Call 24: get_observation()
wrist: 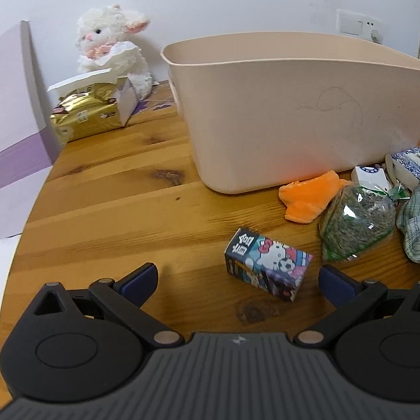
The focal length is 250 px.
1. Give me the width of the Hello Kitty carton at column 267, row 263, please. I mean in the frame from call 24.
about 3.2 cm
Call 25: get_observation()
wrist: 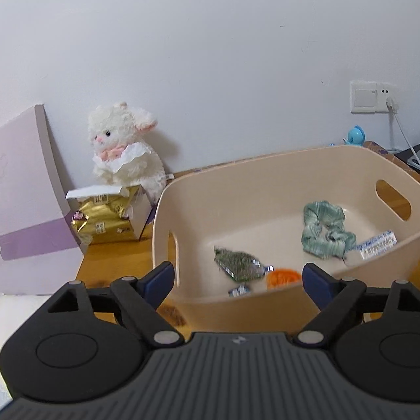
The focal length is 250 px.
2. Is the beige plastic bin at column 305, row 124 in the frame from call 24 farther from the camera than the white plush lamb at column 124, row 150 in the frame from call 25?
no
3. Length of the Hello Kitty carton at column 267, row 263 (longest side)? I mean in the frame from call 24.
about 4.9 cm
